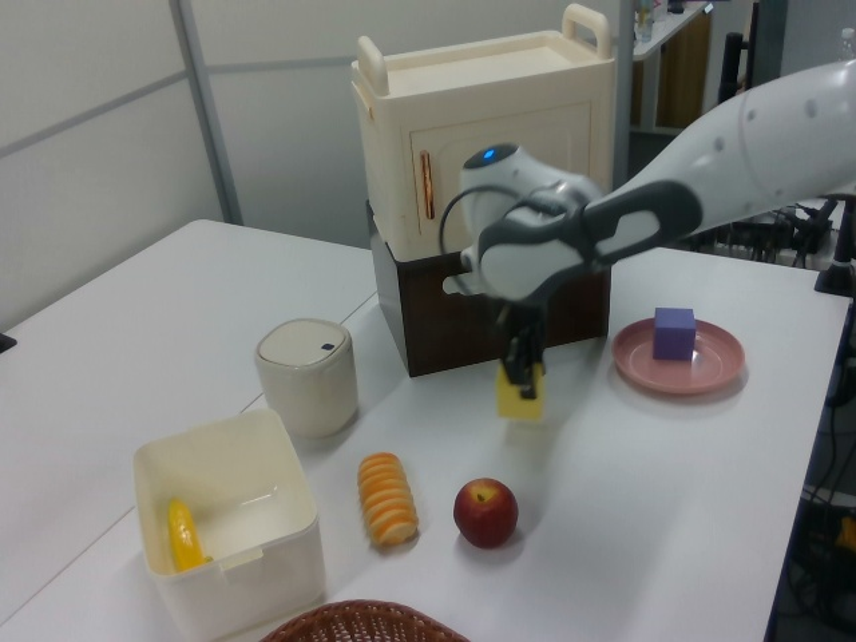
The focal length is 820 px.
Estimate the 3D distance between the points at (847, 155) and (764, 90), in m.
0.093
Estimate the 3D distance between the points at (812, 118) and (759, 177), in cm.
6.5
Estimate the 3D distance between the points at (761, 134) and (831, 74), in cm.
6.7
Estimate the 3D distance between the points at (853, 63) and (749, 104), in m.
0.083
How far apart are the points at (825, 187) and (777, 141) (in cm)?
6.1
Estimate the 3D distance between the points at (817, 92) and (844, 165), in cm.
6.2
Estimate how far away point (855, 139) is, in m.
0.642
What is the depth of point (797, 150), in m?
0.669
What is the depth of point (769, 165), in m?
0.689
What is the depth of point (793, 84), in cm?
67.6
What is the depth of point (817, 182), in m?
0.683
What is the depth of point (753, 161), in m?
0.696
